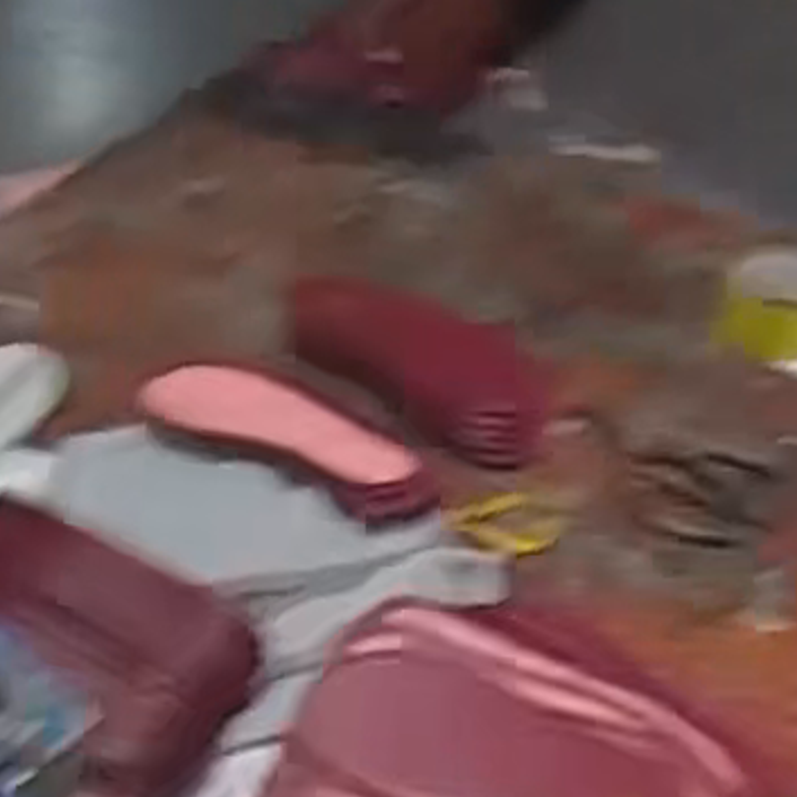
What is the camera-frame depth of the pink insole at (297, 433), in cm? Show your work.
Edges: (142, 385), (420, 473)
Actual span across the line of sight ≈ 21.5 cm
Span in pixels = sqrt((420 - 142)^2 + (473 - 385)^2) = 292 px
Focal length ≈ 1540 px
Distance = focal length * actual span / span in pixels = 1540 * 21.5 / 292 = 113.4 cm
